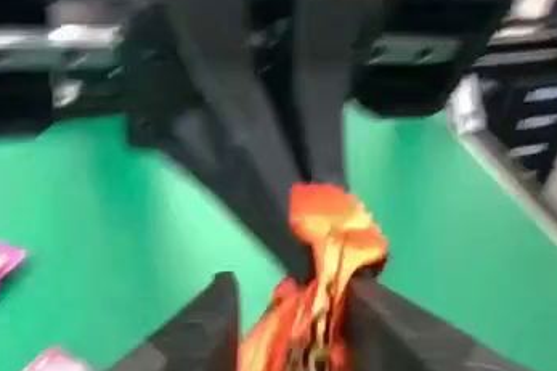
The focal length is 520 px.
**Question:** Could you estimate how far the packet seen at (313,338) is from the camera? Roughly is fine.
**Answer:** Approx. 10 centimeters

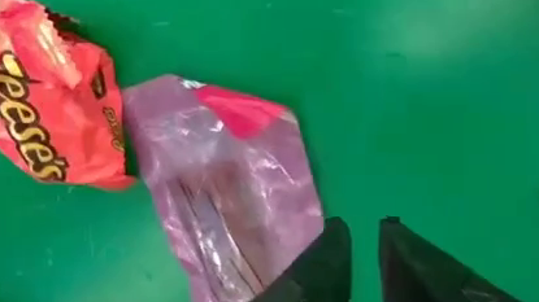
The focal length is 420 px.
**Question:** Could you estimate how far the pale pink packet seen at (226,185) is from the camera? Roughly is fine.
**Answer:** Approx. 17 centimeters

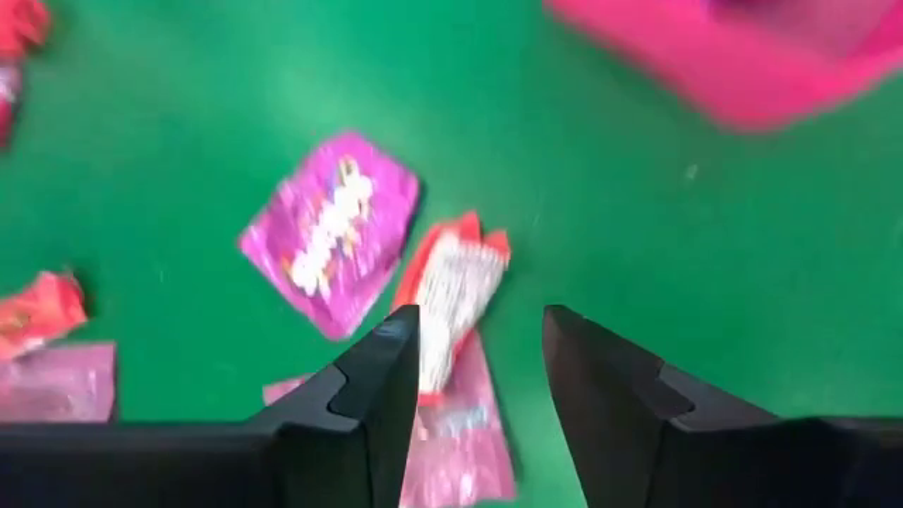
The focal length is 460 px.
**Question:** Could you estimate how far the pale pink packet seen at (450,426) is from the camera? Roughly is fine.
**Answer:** Approx. 18 centimeters

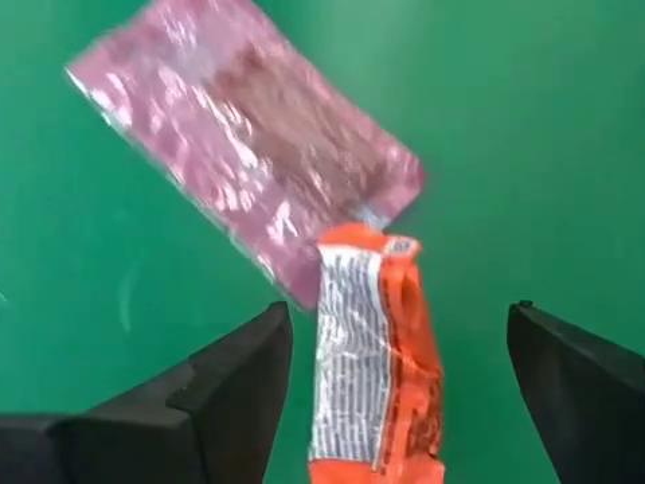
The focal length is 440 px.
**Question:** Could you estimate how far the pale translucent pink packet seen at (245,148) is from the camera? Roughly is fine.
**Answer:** Approx. 15 centimeters

